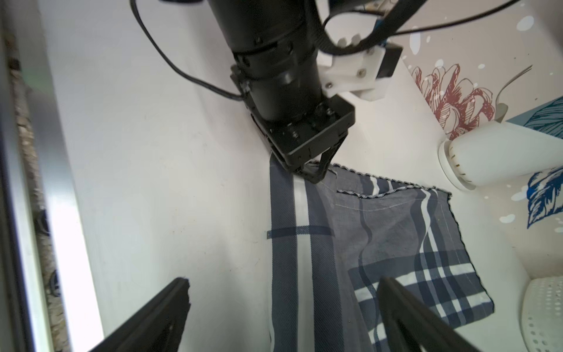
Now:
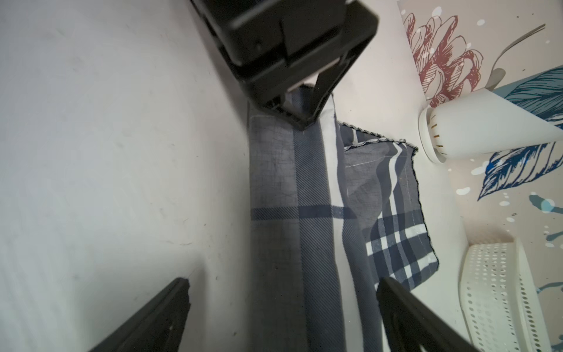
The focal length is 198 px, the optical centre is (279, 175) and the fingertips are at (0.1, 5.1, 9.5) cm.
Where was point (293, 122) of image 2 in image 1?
[308, 178]
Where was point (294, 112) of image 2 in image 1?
[309, 173]
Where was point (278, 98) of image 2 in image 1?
[300, 167]
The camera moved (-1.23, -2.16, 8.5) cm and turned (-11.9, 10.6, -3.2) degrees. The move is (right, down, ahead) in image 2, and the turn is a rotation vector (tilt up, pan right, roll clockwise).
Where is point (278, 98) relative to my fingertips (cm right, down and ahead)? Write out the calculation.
Same point in image 1: (300, 167)
Lens distortion: small, but non-square pixels can throw off triangulation
Estimated depth ≈ 12.3 cm
Right of the camera ≈ -0.1 cm
Down from the camera ≈ -4.5 cm
From the fingertips = (right, down, depth) - fingertips = (-0.1, -4.5, 12.3) - (0.1, 5.1, 9.5) = (-0.2, -9.6, 2.8) cm
Between the fingers? no
